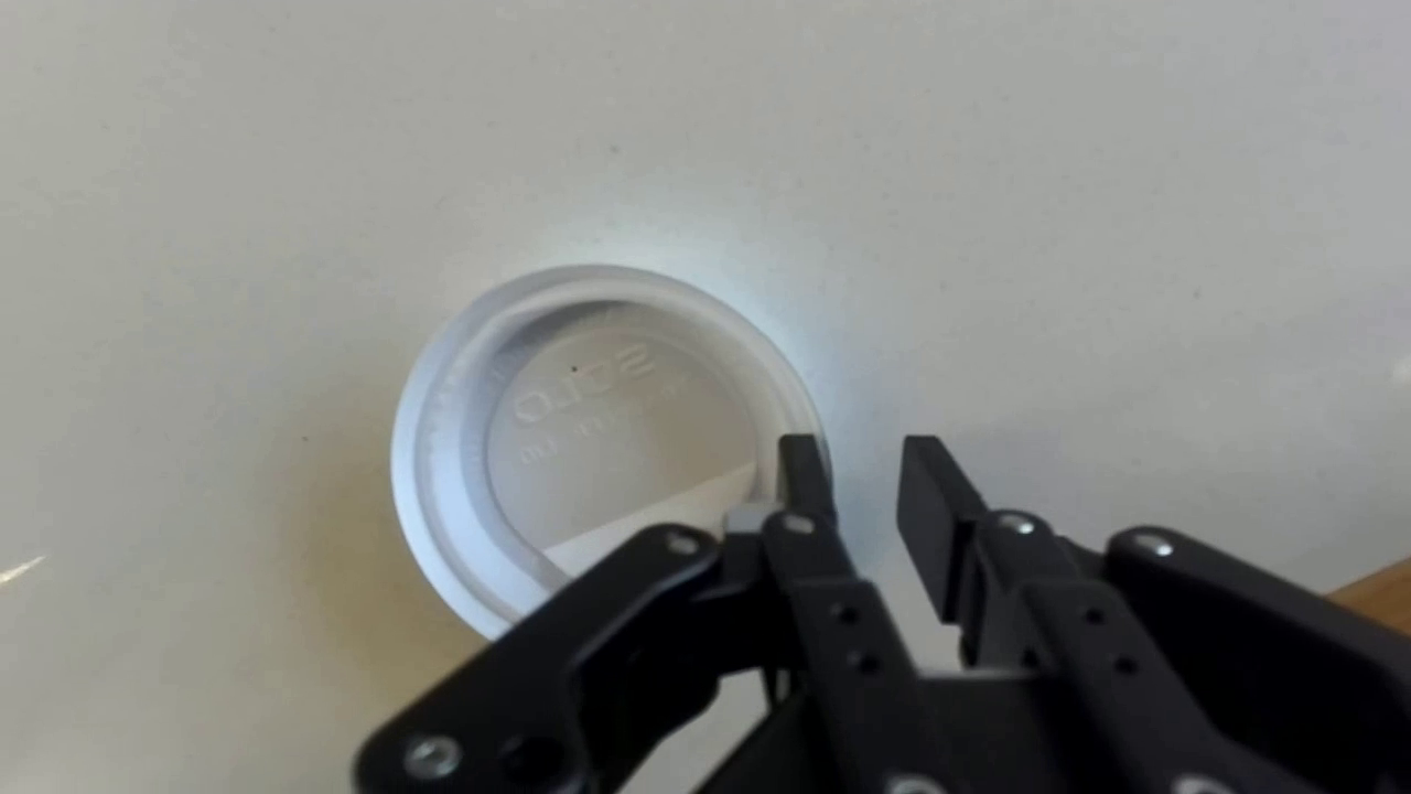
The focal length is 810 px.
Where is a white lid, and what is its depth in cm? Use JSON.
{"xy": [604, 400], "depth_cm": 18.6}
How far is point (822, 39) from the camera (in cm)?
16.4
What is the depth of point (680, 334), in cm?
18.1
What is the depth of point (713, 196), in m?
0.17
